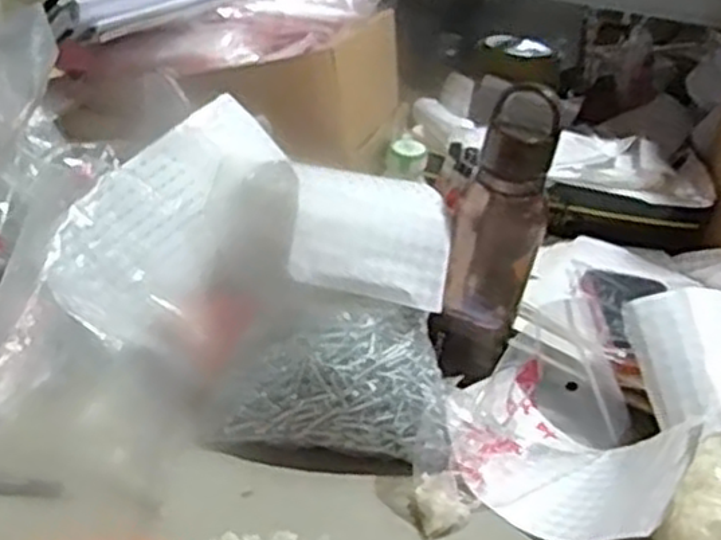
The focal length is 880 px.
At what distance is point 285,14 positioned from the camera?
845 millimetres

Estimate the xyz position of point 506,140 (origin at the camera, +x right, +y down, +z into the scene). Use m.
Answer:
(0.098, -0.086, 0.643)

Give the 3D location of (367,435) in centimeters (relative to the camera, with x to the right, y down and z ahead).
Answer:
(0.3, 12.1, 62.3)

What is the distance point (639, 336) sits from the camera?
69.7cm

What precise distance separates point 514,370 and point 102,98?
1.489 feet

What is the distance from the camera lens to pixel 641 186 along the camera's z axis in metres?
0.933

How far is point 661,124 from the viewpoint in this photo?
111.5 centimetres

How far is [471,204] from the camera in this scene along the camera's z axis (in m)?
0.654

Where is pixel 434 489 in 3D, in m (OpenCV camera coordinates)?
(0.049, 0.153, 0.600)

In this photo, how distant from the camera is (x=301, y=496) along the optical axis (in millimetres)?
596

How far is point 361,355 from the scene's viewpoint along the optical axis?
2.027 ft

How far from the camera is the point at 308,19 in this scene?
2.797ft

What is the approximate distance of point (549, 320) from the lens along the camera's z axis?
65.9cm
